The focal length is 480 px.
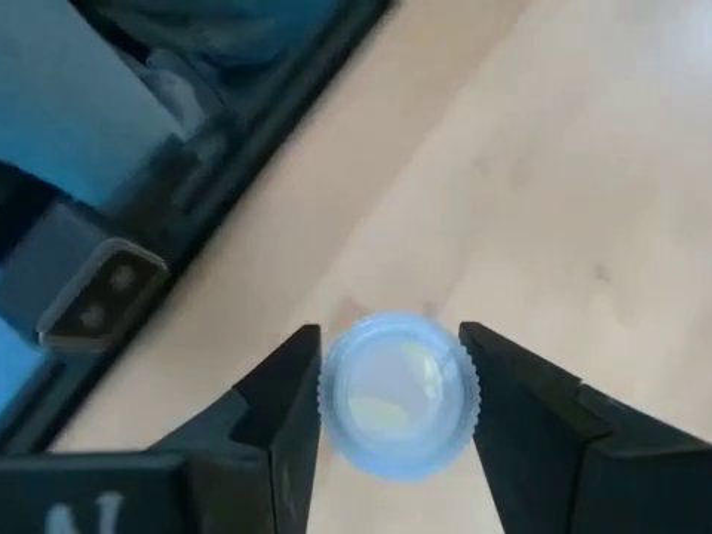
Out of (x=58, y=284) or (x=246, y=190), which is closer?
(x=58, y=284)

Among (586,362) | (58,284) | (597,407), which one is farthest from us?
(586,362)

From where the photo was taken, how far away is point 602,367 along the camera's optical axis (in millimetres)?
201

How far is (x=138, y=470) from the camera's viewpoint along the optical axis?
34mm

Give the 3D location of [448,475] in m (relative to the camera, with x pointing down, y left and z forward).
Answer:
(0.085, -0.038, 0.197)

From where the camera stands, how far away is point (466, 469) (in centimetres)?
19.7

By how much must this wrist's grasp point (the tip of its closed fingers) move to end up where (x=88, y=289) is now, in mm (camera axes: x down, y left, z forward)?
(-10, 101, 53)

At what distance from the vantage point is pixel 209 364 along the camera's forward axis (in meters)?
0.209

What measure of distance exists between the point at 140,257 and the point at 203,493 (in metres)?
0.156

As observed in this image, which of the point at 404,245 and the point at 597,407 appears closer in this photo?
the point at 597,407

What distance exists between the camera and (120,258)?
0.552ft

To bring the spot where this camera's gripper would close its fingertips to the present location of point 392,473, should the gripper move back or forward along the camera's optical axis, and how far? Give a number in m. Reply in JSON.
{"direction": "back", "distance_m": 0.024}

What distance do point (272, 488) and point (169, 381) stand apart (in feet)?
0.547

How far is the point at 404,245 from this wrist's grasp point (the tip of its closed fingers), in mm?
107

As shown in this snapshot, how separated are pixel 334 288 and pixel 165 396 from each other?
0.087m

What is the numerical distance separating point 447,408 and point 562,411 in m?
0.024

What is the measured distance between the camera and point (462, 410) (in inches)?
3.45

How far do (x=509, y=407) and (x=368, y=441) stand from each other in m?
0.025

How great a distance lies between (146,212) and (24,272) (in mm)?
45

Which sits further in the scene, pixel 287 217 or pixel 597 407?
pixel 287 217

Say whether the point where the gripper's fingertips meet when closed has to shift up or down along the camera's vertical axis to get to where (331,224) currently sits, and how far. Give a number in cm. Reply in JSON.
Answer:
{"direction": "up", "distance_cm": 3.7}

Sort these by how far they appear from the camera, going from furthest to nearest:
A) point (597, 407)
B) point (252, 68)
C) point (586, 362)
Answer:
1. point (252, 68)
2. point (586, 362)
3. point (597, 407)

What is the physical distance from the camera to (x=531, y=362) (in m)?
0.083

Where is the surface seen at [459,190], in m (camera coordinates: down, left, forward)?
(-0.034, -0.046, 0.215)

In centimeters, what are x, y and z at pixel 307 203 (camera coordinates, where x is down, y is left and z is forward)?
(-2.9, 2.2, 21.8)

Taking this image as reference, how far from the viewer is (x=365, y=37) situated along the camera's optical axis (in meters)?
0.230

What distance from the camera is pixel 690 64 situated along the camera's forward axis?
0.219m
